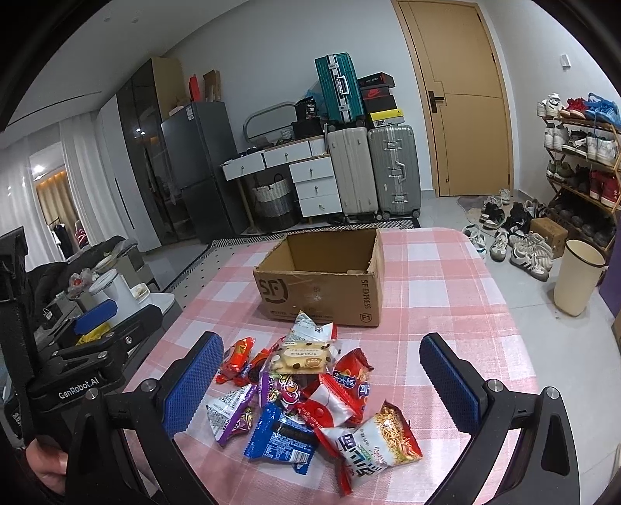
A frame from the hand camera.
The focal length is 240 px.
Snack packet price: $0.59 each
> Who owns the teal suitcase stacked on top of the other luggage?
The photo can't tell me who owns the teal suitcase.
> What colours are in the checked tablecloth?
Pink and white
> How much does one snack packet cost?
One snack packet costs $0.59.
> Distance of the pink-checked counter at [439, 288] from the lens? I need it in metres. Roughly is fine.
0.4 m
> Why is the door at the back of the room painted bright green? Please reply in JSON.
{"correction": "The door at the back isn't bright green; it is a light tan, wood-like colour."}
